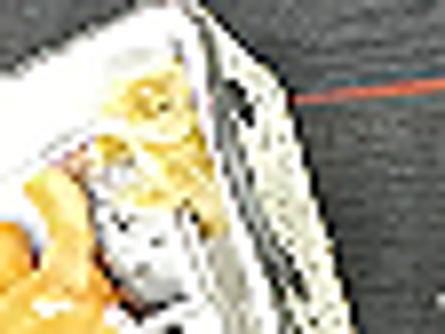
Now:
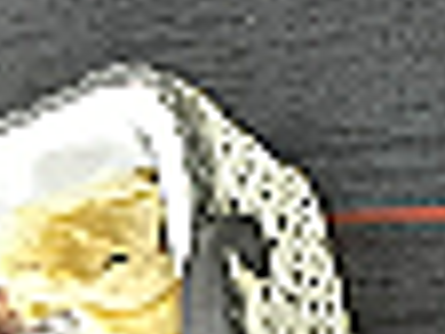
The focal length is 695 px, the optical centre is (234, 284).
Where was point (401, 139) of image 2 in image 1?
[337, 44]
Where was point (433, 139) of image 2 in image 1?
[357, 43]
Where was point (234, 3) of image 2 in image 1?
out of view
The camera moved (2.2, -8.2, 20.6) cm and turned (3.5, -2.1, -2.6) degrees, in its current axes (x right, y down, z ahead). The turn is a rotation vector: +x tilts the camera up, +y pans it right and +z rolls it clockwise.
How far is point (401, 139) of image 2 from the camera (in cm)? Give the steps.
In image 1: (337, 44)
Lens distortion: small
With the camera's turn undone = (337, 44) rotated by (-3.5, 2.1, 2.6) degrees = (371, 95)
Parallax in y = 95 - 139 = -44 px
Pixels from centre = 95 - 284 = -189 px
Depth = (focal length · move down - pixels from centre · move ahead) / parallax = (695 · (-8.2) - (-189) · 20.6) / (-44) = (-5699 - (-3893.4)) / (-44) = -1805.6 / (-44) = 41.0 cm
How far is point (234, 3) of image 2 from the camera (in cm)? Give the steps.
In image 1: out of view, so can't triangulate
Depth by eye ≈ 47.4 cm
